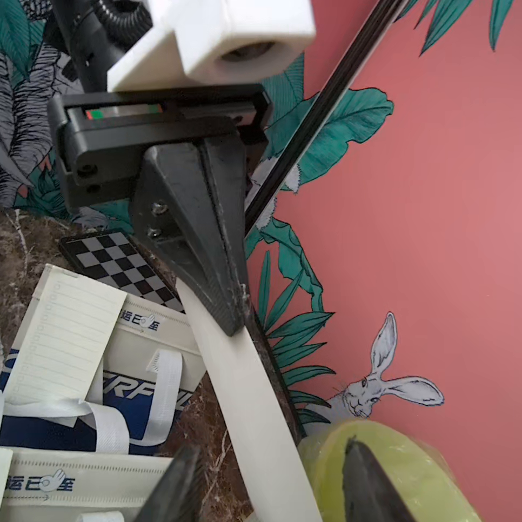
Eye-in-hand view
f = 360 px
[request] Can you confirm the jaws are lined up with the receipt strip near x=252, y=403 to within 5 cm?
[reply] yes
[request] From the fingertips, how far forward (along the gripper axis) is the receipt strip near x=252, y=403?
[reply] The receipt strip near x=252, y=403: 2.0 in.
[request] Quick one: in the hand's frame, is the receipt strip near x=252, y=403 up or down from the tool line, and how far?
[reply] Shift 1.4 in down.
